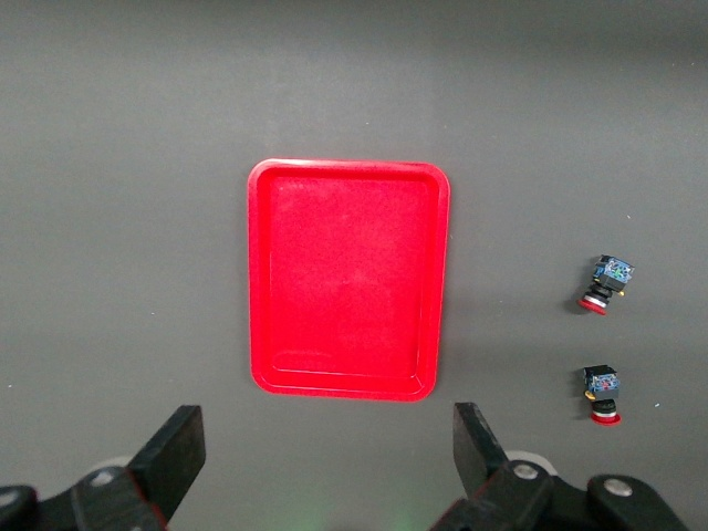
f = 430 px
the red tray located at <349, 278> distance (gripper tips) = 44.9 centimetres.
